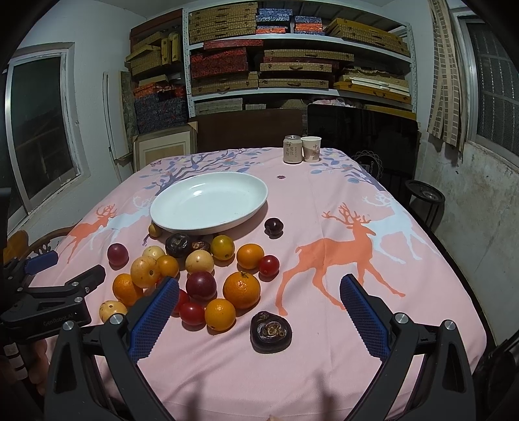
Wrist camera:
Prompt: If the photo is trimmed a little at a time from the bottom, which of the large orange near (242, 290) or the paper cup gets cut off first?
Response: the large orange

Prompt: If you swept your gaze across the photo from one side edge to the other, which edge, left or right, should you start from to reach the pink deer-print cloth near (344, 225) as early as possible?
Response: right

Prompt: Does reaching the large orange near (242, 290) with the camera take a longer move than reaching the paper cup?
Response: no

